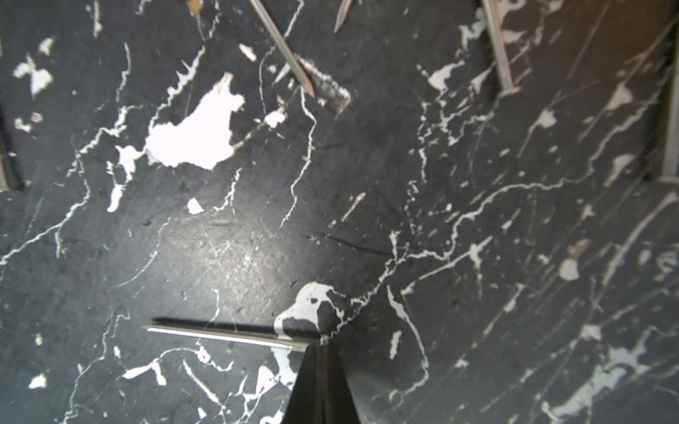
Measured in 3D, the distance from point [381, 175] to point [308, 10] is 5.8 cm.
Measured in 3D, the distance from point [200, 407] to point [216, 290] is 5.0 cm.
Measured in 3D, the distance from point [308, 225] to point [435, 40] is 7.3 cm.
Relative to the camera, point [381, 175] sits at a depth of 9.5 cm.
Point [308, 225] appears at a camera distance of 9.8 cm.
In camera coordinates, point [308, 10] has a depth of 8.8 cm.
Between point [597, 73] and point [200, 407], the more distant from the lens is point [200, 407].
